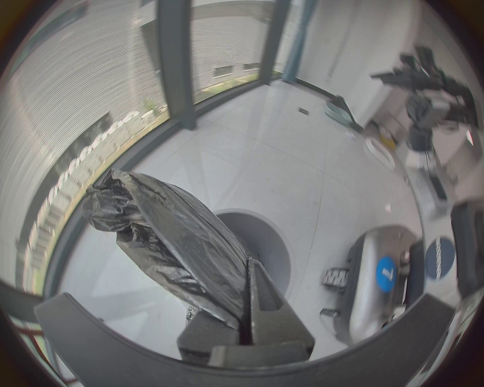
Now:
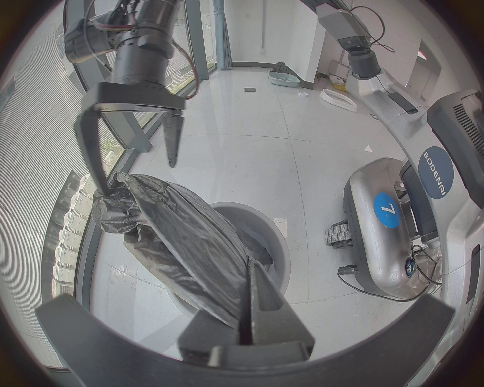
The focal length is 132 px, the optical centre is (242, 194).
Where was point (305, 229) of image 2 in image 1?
[307, 262]
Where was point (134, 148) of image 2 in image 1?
[179, 121]
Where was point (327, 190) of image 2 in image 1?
[339, 234]
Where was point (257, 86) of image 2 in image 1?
[311, 110]
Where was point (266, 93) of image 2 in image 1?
[316, 120]
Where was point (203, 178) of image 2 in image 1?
[233, 176]
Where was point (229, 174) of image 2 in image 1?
[258, 183]
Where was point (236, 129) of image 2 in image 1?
[278, 144]
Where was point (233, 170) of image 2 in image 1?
[263, 181]
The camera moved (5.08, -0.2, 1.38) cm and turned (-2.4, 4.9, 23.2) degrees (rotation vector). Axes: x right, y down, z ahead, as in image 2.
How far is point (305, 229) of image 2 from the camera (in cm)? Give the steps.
Same point in image 1: (307, 262)
Lens distortion: too large to triangulate
Estimated depth: about 46.1 cm
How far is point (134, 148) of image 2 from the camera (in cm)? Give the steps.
Same point in image 1: (179, 121)
Lens distortion: too large to triangulate
Estimated depth: about 63.3 cm
